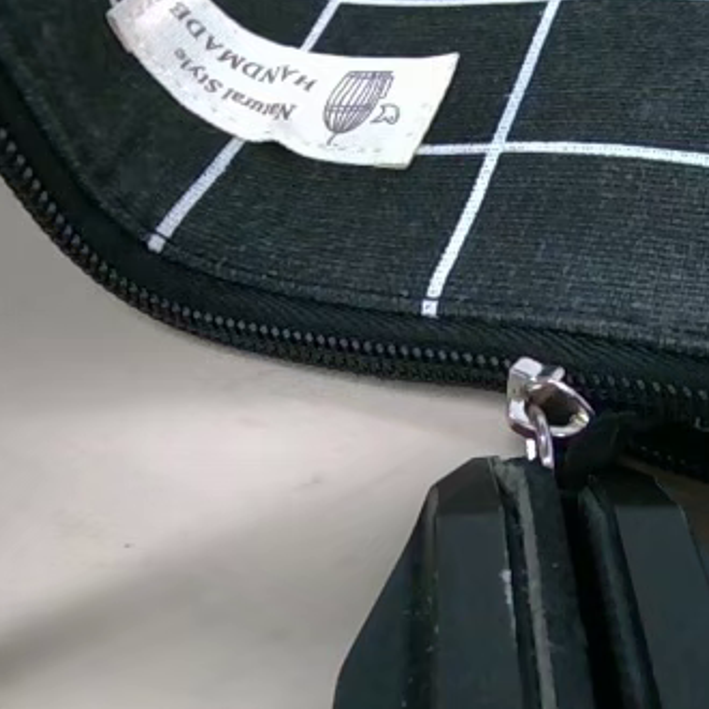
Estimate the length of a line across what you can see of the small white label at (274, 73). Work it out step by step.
Actual size ≈ 5.0 cm
Edges: (109, 21), (430, 122)
Apparent size = sqrt((430 - 109)^2 + (122 - 21)^2) = 337 px
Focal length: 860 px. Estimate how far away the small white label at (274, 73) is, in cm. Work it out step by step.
Depth = focal length * actual size / apparent size = 860 * 5.0 / 337 = 12.8 cm
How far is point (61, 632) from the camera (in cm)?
9.6
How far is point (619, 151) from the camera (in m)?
0.11
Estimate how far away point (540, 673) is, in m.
0.06
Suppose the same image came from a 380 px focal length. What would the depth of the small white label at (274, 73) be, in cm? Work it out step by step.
Depth = focal length * actual size / apparent size = 380 * 5.0 / 337 = 5.6 cm
